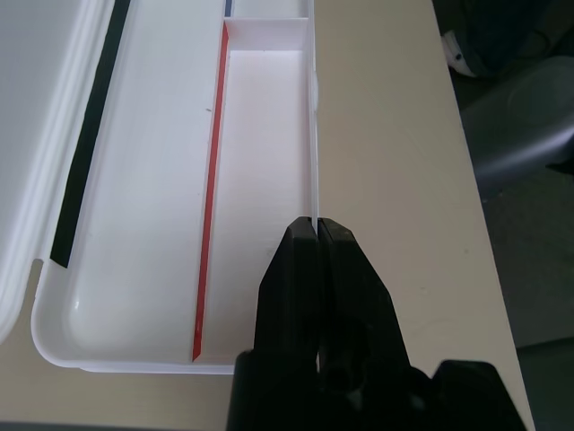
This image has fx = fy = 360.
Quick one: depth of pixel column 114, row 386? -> 133 mm.
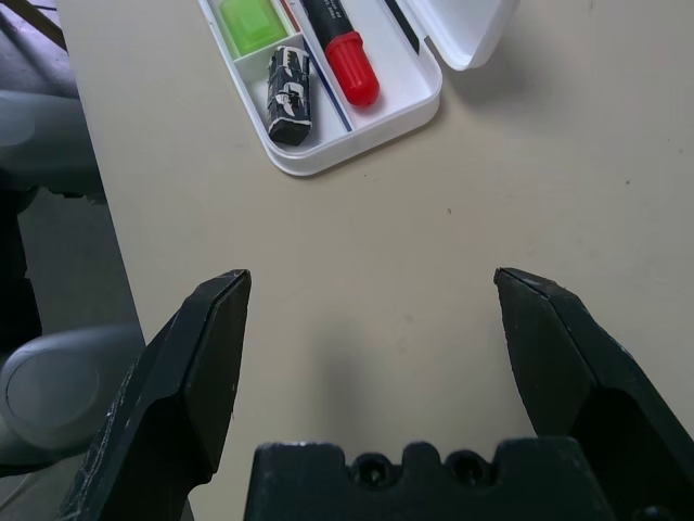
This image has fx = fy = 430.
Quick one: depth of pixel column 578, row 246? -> 177 mm.
